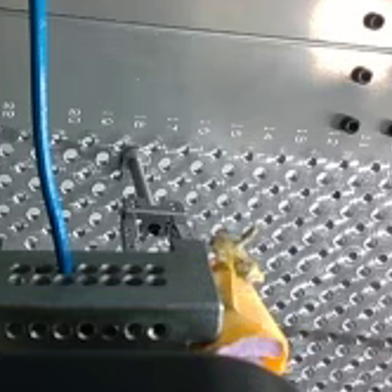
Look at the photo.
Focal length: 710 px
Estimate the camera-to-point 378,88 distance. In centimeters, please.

roughly 45.4 cm

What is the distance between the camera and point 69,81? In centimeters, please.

roughly 42.0 cm

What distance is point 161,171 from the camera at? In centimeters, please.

roughly 44.9 cm

